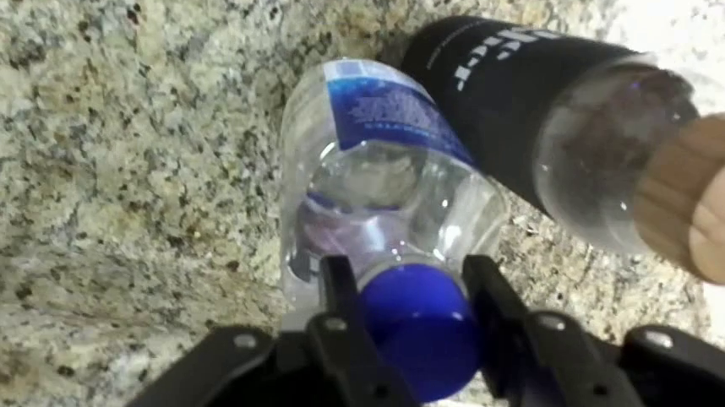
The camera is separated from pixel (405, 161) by 18.0cm.
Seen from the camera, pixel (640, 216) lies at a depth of 20.1cm.
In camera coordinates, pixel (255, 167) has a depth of 37.8cm.
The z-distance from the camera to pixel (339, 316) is 12.9cm.
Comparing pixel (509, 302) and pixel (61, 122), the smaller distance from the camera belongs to pixel (509, 302).
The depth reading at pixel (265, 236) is 39.7cm.
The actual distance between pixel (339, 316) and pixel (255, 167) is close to 26.1cm.
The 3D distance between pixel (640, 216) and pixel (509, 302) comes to 7.9cm.
